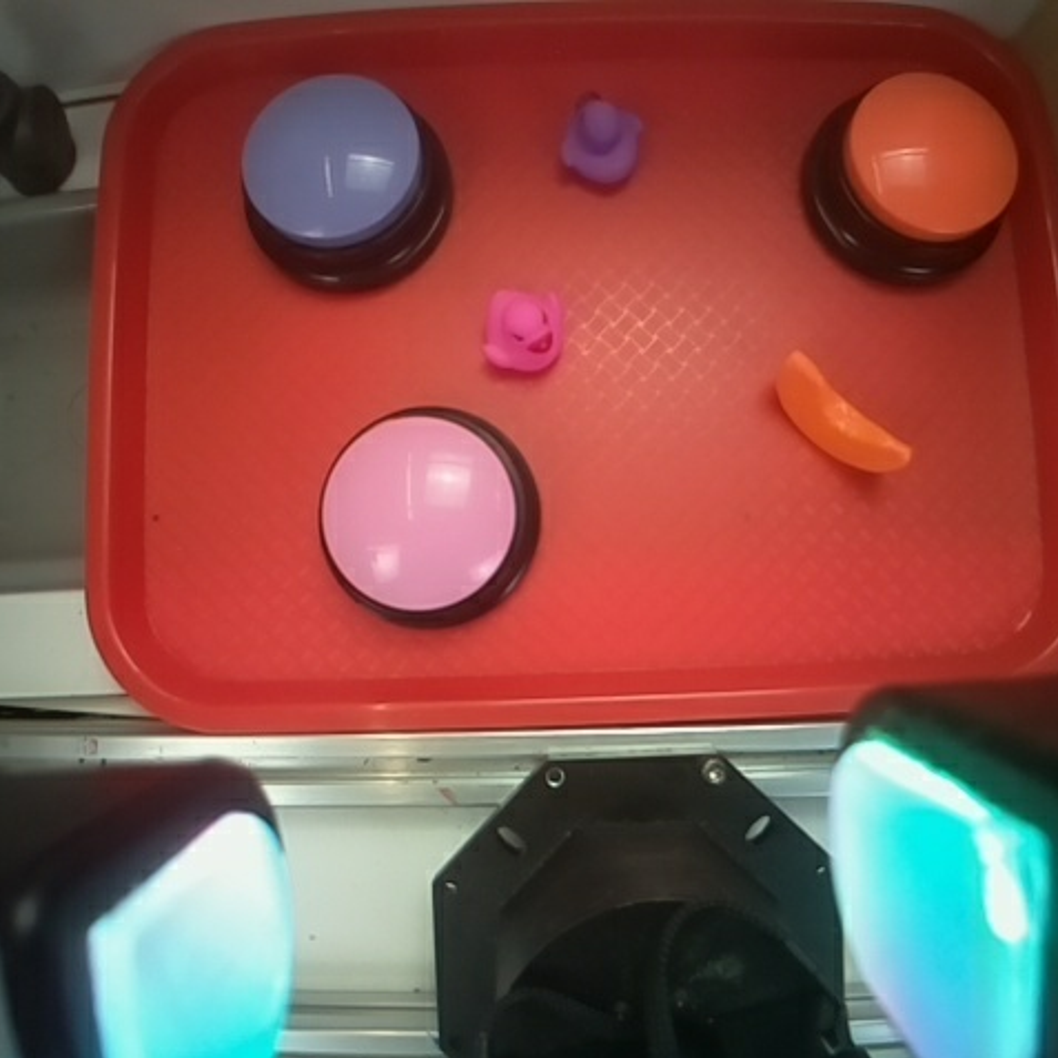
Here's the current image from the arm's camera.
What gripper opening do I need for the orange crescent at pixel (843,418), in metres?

Approximately 0.022 m.

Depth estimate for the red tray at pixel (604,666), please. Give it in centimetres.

About 30.1 cm from the camera.

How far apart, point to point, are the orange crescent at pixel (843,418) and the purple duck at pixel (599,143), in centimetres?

I'd say 15.2 cm.

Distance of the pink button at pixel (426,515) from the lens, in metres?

Estimated at 0.271 m.

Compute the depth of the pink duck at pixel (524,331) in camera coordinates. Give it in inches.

The depth is 11.3 in.

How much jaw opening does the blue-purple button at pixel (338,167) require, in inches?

Around 2.9 in, I'd say.

